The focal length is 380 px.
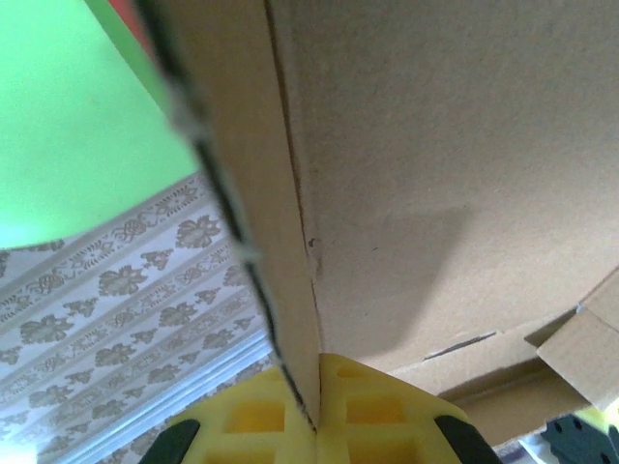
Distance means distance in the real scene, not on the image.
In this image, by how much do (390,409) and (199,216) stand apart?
510mm

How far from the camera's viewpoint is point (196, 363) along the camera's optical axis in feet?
2.667

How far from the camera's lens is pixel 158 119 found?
0.362 ft

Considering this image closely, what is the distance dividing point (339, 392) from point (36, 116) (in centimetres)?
10.6

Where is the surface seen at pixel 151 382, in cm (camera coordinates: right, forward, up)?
(-33.7, 78.4, -31.5)

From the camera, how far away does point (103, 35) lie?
0.100 m

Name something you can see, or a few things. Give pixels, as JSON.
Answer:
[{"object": "raised cardboard wall", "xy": [280, 193]}]

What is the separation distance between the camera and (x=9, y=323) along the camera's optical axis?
1.713 ft

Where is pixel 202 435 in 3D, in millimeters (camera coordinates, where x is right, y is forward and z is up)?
(-17, 59, -32)

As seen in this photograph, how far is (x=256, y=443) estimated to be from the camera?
0.058m

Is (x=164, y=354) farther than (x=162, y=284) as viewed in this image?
Yes

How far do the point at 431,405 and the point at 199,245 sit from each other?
0.554 metres

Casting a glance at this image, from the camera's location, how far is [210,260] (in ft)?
2.030

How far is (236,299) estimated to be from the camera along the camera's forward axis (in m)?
0.722

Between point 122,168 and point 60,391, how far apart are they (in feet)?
2.464

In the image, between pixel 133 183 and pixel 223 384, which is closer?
pixel 133 183

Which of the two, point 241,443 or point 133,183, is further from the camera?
point 133,183

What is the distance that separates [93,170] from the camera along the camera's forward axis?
0.376ft
